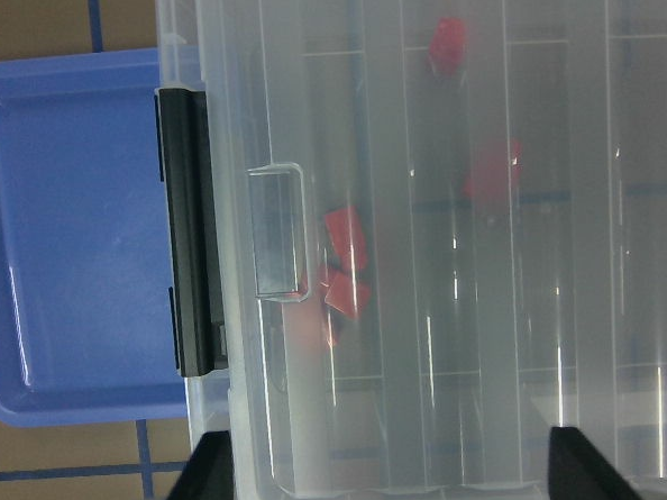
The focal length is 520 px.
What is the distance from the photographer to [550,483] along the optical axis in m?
0.143

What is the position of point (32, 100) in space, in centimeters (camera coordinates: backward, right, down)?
(-47.8, -27.3, -13.6)

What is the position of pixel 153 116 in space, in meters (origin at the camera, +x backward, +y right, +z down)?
(-0.474, -0.163, -0.121)

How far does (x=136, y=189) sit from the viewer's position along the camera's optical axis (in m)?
0.481

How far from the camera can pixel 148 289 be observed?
490mm

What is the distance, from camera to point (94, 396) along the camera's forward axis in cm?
49.5

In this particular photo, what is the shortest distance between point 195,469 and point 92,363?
0.426 meters

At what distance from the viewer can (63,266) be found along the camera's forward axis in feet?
1.613

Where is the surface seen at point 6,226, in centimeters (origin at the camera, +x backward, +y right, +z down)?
(-49.0, -30.4, -2.2)

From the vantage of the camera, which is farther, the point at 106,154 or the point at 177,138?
the point at 106,154

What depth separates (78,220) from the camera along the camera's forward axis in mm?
487

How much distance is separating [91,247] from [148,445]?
0.197 meters

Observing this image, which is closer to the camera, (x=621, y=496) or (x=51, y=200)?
(x=621, y=496)

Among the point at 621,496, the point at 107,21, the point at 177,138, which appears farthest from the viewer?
the point at 107,21

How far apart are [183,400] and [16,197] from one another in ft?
0.799

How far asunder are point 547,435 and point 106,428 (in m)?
0.407

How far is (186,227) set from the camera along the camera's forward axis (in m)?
0.283

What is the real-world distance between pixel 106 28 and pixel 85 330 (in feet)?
0.911

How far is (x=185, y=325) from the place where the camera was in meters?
0.290

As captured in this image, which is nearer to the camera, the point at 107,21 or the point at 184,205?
the point at 184,205

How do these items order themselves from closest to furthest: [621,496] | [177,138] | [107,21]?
[621,496], [177,138], [107,21]

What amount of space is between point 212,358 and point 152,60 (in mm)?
279

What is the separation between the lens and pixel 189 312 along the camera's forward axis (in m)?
0.289
